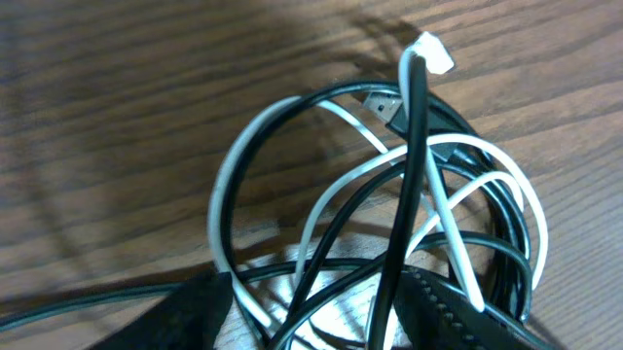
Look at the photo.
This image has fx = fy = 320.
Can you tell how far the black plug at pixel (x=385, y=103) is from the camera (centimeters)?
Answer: 12.8 cm
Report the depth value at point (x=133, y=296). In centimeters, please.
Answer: 11.5 cm
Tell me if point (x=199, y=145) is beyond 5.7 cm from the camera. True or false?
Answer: true
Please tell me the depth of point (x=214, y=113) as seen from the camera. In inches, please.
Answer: 4.7 in
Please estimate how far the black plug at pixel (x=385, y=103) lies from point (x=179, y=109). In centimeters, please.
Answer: 8.0 cm
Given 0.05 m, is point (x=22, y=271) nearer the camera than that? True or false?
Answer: false
